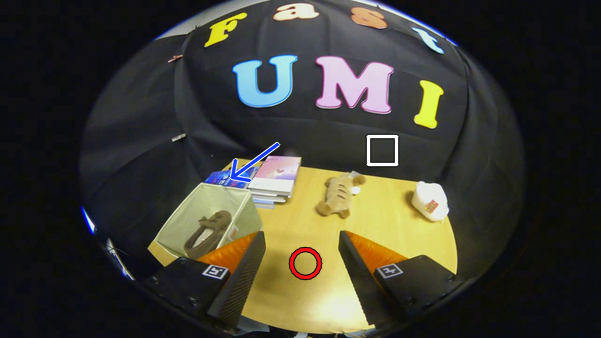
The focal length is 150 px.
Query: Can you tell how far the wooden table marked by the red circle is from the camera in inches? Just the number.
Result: 14.4
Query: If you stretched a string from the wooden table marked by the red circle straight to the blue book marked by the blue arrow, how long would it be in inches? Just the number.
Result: 19.2
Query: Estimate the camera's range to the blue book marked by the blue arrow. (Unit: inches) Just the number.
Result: 24.5
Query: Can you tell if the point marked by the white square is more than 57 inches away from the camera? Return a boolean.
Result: false
